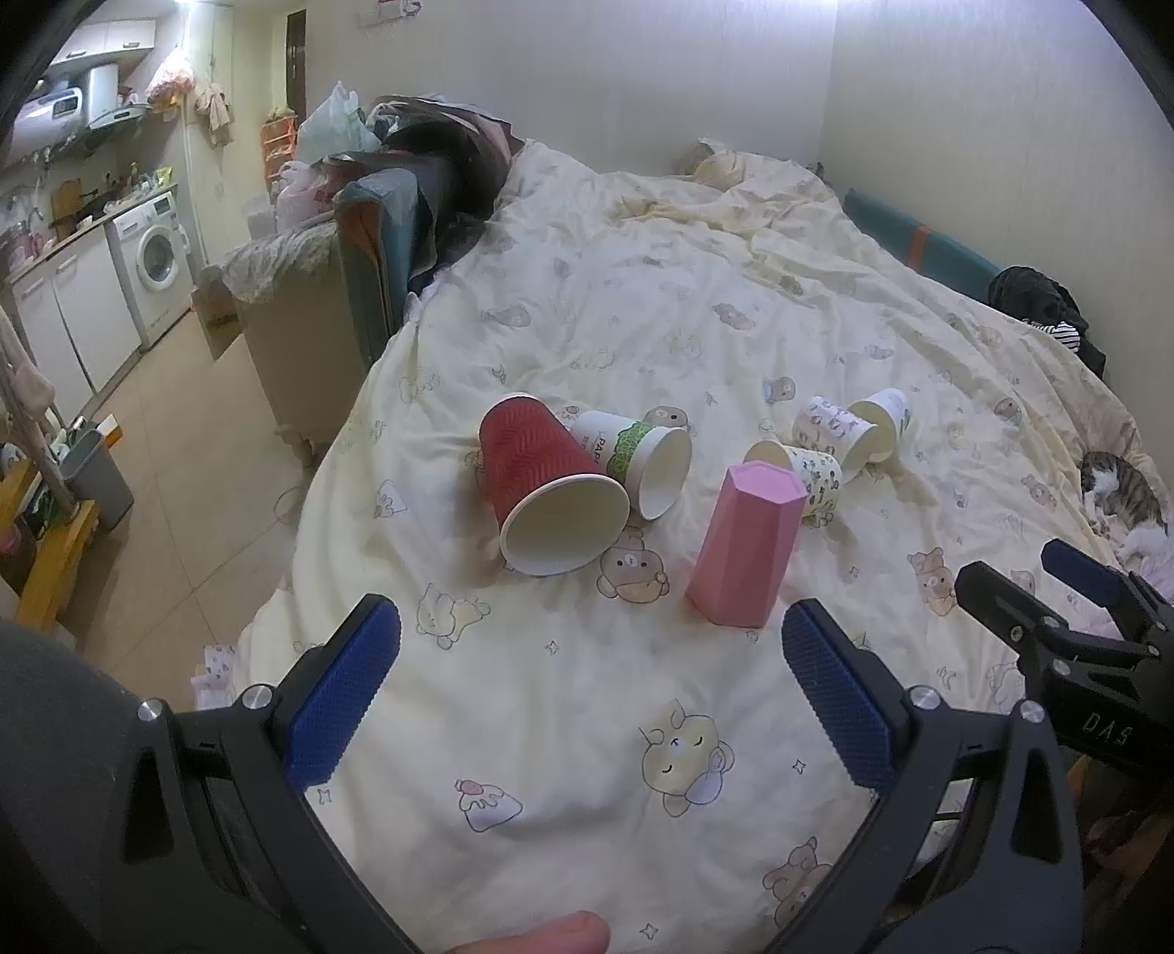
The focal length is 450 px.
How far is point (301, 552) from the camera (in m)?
0.278
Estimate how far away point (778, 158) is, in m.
1.389
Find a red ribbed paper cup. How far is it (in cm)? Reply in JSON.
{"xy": [560, 511], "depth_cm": 27.8}
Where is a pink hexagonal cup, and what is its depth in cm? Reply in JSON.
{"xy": [756, 518], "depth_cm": 24.5}
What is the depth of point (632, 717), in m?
0.211
